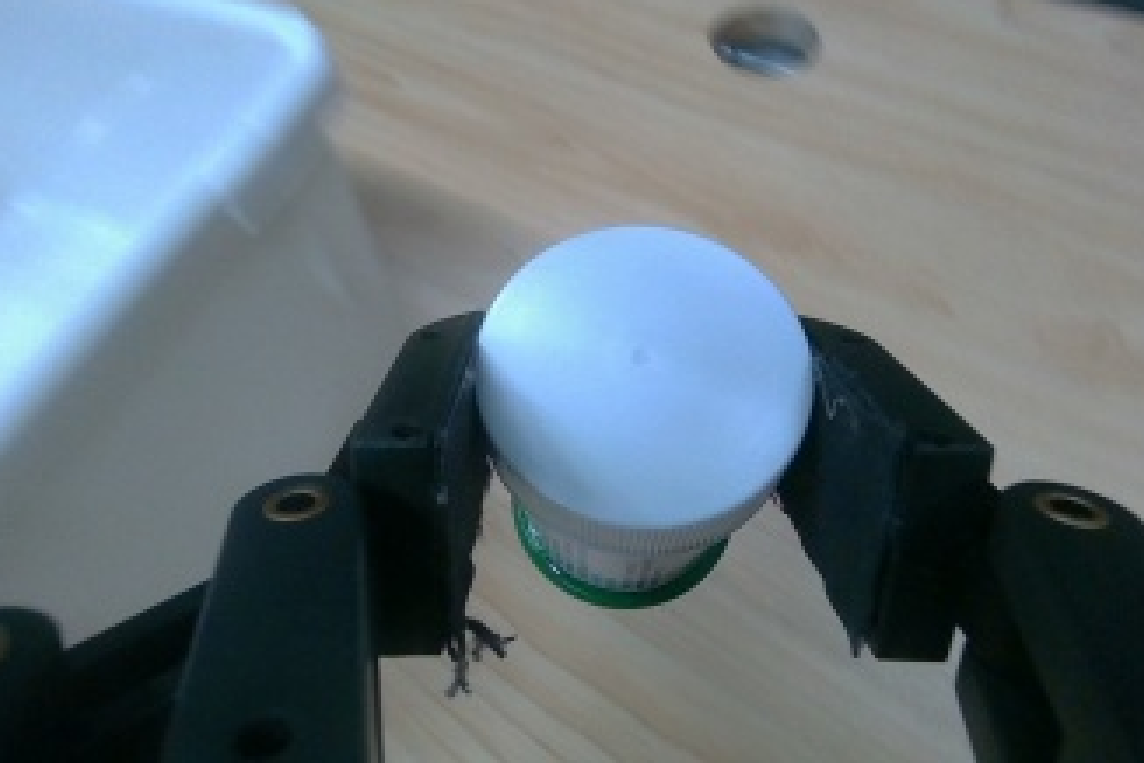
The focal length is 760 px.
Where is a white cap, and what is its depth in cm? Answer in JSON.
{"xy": [641, 379], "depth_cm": 8.9}
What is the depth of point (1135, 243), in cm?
27.1
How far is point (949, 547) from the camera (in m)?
0.074
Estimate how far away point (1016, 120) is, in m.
0.307
